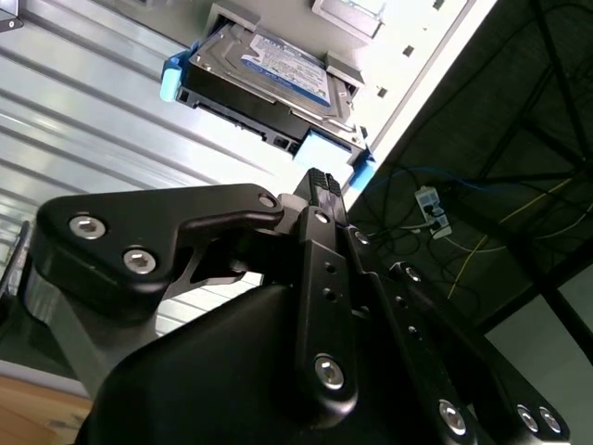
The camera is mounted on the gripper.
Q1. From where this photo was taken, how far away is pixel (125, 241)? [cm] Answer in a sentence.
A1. Pixel (125, 241) appears at a camera distance of 7.4 centimeters.

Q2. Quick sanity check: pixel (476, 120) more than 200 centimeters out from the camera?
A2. No.

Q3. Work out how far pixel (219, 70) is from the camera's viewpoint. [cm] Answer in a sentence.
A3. The distance from the camera to pixel (219, 70) is 18.2 centimeters.

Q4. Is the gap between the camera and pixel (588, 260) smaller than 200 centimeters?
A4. Yes.

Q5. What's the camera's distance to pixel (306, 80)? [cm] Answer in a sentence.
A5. From the viewpoint of this photo, pixel (306, 80) is 23.9 centimeters away.

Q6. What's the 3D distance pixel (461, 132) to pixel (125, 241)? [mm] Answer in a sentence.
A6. Going straight from pixel (461, 132) to pixel (125, 241) covers 1293 millimeters.

